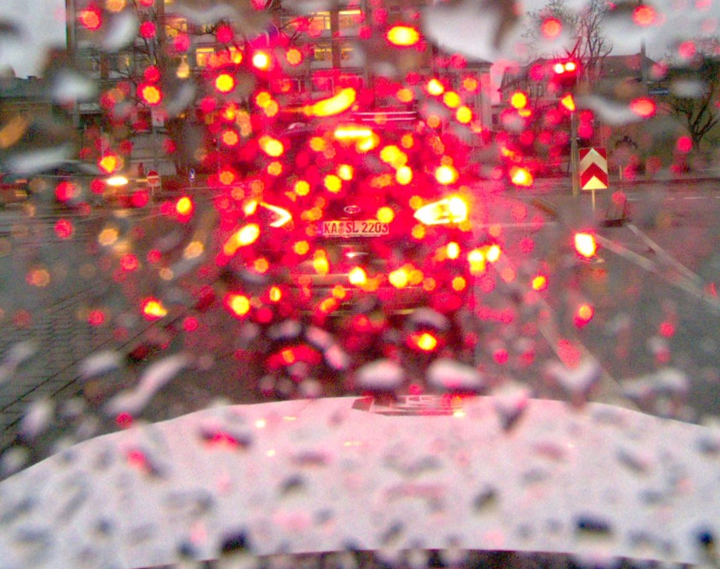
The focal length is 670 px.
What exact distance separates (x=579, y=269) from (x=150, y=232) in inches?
846

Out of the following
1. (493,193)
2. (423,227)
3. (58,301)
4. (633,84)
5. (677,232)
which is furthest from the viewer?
(633,84)

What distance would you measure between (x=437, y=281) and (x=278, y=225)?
3.92 feet

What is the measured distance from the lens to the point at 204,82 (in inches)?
485

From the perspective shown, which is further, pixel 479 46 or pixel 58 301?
pixel 479 46

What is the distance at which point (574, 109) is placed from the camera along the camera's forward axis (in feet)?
39.2

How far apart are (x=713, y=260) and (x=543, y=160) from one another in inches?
132

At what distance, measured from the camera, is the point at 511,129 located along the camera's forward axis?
12.3 m

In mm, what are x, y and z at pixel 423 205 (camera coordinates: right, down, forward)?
(465, -565, 4862)

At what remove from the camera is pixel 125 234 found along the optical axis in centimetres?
2916

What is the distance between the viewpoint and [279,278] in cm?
497

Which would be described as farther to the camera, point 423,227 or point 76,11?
point 76,11

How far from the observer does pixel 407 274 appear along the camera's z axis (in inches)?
191

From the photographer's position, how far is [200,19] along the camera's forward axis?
1193 centimetres

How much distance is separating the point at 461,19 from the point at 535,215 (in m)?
5.39

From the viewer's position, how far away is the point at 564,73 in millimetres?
11842

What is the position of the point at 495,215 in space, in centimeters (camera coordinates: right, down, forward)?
(256, -129, 1257)

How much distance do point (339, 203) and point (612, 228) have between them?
8665 mm

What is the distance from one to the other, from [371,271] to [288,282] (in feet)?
1.95

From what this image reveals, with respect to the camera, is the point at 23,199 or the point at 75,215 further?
the point at 75,215

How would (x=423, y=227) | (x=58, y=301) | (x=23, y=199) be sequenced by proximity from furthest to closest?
(x=23, y=199) > (x=58, y=301) > (x=423, y=227)

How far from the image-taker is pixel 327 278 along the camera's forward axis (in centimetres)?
480

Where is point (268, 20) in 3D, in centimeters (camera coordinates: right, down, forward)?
(-174, -487, 1211)
